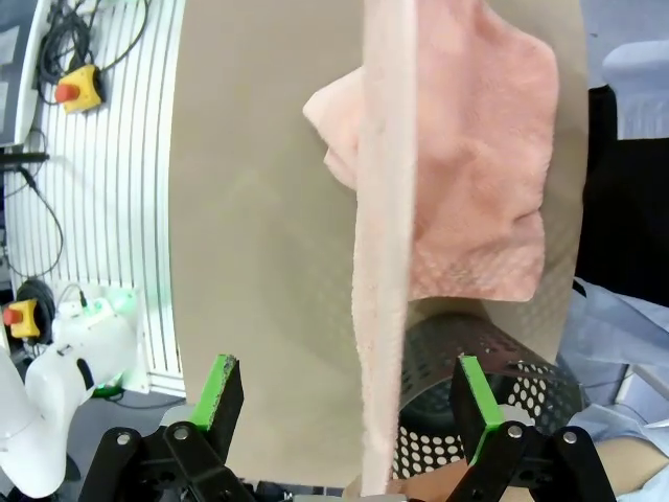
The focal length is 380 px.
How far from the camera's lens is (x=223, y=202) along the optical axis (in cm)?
48.9

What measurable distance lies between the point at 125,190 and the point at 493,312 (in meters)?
0.670

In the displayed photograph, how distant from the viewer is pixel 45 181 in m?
0.633

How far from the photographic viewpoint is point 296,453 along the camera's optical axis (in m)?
0.575

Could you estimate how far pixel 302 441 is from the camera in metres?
0.569

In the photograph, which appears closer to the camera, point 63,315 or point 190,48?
point 190,48

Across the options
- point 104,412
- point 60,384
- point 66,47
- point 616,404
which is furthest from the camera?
point 104,412

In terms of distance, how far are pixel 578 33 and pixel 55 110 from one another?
98.1cm

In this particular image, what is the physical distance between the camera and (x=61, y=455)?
411 millimetres

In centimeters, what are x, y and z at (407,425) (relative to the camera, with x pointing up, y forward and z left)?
(-24.9, 52.3, -10.5)

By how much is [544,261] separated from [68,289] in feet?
2.960

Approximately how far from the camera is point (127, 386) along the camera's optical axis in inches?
27.97

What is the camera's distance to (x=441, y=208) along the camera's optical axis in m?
0.474

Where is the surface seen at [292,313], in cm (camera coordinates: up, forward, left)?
(-7.6, 51.9, 6.2)

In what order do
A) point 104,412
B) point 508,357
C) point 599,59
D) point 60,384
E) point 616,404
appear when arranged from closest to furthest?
point 508,357, point 60,384, point 599,59, point 616,404, point 104,412

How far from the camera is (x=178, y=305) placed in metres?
0.524

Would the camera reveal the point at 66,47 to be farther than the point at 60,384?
Yes

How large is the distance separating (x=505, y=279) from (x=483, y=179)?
145 millimetres

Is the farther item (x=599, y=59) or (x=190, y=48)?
(x=599, y=59)

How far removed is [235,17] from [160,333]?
58.8 cm

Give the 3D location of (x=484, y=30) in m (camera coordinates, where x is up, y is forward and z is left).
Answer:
(0.310, 0.422, -0.201)

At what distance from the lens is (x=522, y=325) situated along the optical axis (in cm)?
51.1

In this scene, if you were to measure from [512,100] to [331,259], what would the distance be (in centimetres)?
33.0
